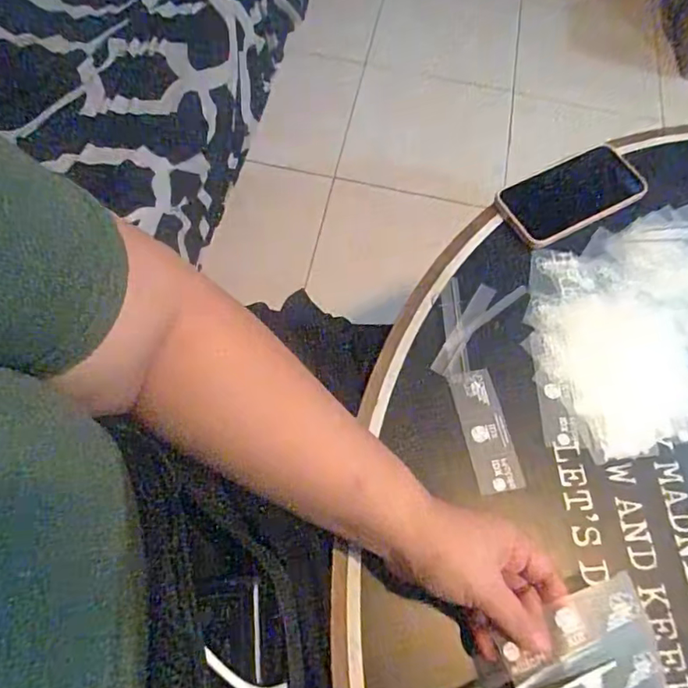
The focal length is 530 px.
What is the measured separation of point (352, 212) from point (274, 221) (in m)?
0.212

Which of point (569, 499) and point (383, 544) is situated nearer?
point (383, 544)

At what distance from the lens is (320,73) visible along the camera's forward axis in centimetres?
157.5

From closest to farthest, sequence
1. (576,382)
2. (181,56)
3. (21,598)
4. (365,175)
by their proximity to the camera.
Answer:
(21,598) < (576,382) < (181,56) < (365,175)

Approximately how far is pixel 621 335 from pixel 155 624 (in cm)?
44.0

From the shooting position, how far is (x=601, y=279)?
51.1 centimetres

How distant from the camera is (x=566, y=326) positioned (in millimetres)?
492

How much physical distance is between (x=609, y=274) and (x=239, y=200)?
1.073 m

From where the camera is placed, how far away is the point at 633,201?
535mm

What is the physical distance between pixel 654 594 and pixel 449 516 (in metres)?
0.185

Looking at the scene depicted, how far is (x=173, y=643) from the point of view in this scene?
1.002 ft

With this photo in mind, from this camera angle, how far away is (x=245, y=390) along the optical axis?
1.068 feet

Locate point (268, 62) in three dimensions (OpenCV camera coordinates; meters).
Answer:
(-0.188, -0.703, 1.318)

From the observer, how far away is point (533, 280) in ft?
1.661

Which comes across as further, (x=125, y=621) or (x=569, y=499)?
(x=569, y=499)

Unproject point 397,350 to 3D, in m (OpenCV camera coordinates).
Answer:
(0.047, 0.006, 0.471)

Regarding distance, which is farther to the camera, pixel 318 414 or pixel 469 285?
pixel 469 285

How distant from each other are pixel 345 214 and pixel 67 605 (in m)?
1.201

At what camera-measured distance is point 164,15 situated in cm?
112.2

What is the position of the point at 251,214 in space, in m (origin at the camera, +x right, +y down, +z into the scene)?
(-0.246, -0.345, 1.414)

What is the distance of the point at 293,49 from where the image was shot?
152.3 cm

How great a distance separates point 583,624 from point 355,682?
0.510ft

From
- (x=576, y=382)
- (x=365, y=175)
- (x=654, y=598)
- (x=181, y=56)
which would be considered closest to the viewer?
(x=654, y=598)
